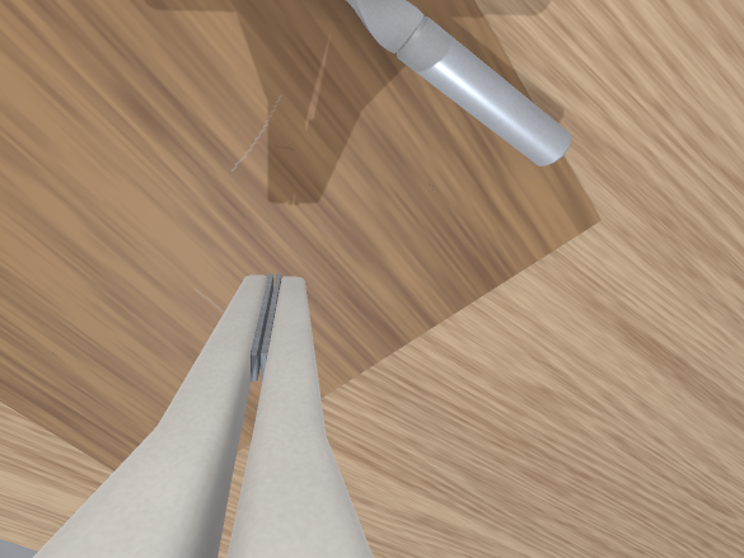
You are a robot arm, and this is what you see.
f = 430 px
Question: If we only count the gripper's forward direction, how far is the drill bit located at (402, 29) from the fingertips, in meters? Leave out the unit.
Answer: 0.020

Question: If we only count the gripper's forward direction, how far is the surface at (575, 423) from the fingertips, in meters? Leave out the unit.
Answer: 0.039

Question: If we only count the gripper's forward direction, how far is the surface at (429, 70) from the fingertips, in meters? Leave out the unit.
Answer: 0.019

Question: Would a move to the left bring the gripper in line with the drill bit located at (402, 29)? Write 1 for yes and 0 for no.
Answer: 0

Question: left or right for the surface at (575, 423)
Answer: right

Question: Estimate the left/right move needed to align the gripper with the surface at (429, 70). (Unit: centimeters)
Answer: right: 4.2

